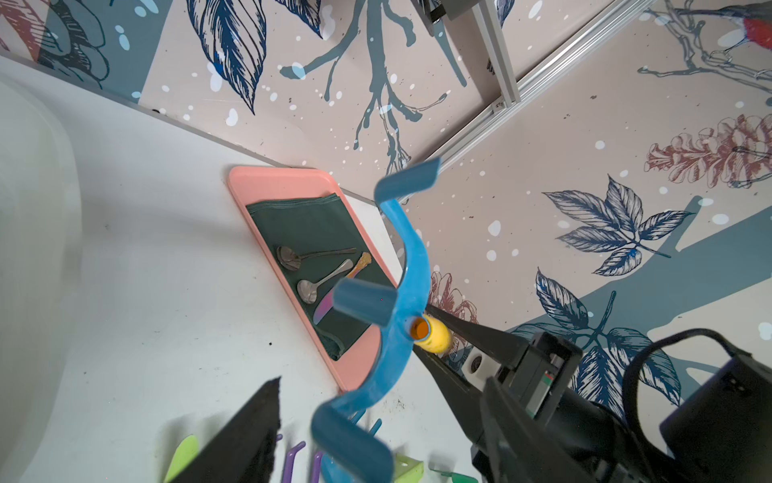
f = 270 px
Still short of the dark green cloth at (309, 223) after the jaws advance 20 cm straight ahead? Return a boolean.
True

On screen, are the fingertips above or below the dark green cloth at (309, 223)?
Below.

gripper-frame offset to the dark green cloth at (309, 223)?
5 in left, 4 in down, 15 in forward.

